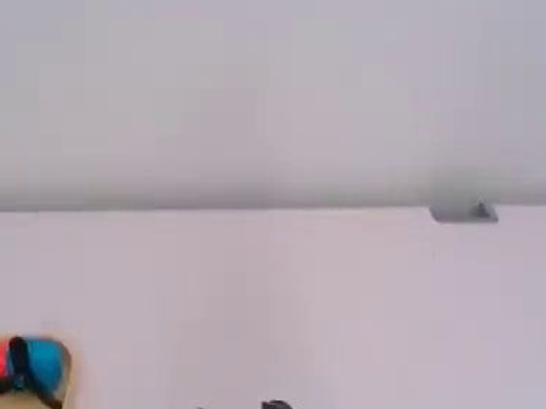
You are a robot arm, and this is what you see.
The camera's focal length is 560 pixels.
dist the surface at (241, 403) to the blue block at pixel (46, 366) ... 136 millimeters
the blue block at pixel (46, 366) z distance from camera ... 369 millimeters
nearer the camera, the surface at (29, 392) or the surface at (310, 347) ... The surface at (29, 392)
